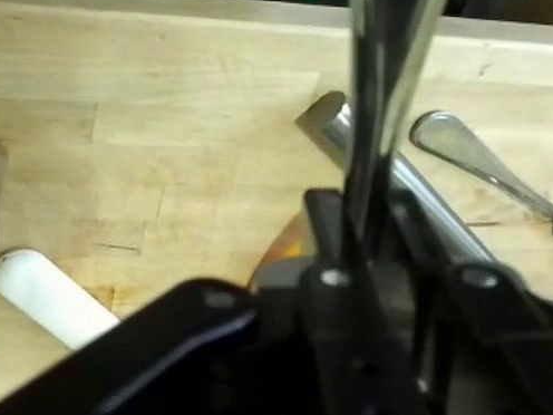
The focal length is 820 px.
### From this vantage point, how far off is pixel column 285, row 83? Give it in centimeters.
38.4cm

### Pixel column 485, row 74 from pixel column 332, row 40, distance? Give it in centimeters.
8.9cm

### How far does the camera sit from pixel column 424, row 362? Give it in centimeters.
13.6cm

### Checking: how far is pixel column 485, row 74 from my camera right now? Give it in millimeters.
417mm

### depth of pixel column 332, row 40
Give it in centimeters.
37.6cm

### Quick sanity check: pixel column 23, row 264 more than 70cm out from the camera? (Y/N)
N

